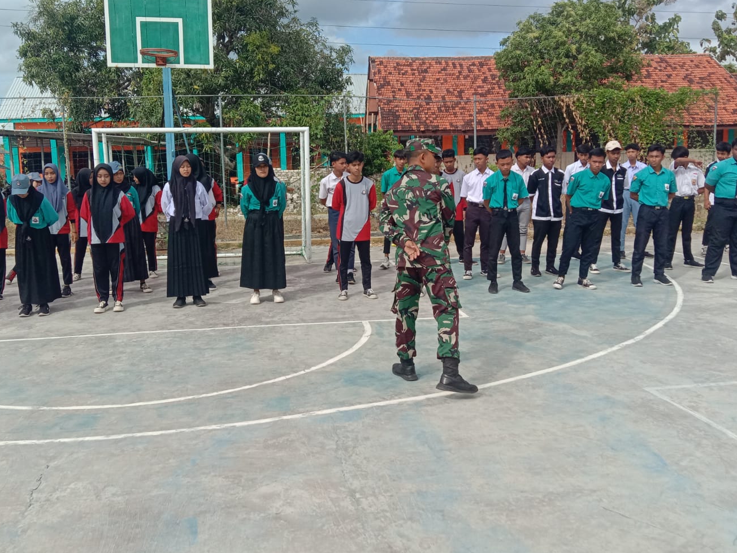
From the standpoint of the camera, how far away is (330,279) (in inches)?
442

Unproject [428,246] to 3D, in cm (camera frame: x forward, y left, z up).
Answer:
(578, -47, 24)

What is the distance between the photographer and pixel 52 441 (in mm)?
4866

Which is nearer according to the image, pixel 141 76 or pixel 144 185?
pixel 144 185

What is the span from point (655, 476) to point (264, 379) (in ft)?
10.4

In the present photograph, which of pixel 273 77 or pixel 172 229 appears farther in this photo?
pixel 273 77

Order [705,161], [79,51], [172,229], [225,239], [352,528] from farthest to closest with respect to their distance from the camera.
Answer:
[79,51], [705,161], [225,239], [172,229], [352,528]

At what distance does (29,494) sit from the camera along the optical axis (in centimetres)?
407

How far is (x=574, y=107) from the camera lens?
63.7 feet

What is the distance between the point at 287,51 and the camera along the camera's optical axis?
878 inches

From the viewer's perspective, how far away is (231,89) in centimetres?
2132

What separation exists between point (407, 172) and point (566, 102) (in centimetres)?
1497

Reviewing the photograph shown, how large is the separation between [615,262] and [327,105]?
915cm

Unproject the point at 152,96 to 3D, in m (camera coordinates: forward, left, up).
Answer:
(18.12, 5.43, 4.52)

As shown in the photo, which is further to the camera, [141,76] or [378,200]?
[141,76]

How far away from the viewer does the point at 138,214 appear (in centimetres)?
1071

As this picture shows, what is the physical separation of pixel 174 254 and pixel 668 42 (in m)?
33.7

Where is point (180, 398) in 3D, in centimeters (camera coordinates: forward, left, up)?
(571, 147, -96)

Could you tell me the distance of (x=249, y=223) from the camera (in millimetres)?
9388

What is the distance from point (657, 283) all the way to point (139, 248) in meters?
7.31

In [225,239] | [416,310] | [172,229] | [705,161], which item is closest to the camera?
[416,310]

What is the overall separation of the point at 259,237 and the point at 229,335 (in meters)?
1.97

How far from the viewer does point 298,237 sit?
1624cm
